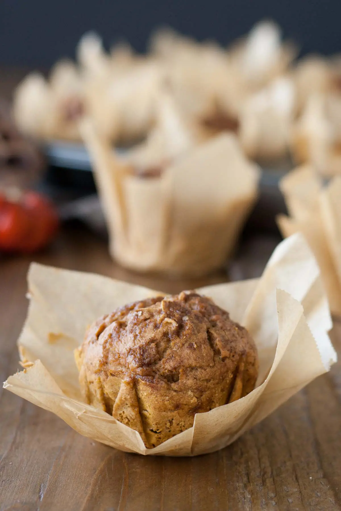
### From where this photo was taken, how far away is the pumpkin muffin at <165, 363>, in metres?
Its depth is about 0.330 metres.

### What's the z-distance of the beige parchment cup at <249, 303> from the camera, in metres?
I'd say 0.382 metres.

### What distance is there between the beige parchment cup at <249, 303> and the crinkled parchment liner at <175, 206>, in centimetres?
~15.3 centimetres

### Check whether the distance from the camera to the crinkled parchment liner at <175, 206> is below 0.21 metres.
no

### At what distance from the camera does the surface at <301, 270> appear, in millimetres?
Roughly 366 millimetres from the viewpoint.

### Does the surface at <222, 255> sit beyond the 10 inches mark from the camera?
yes

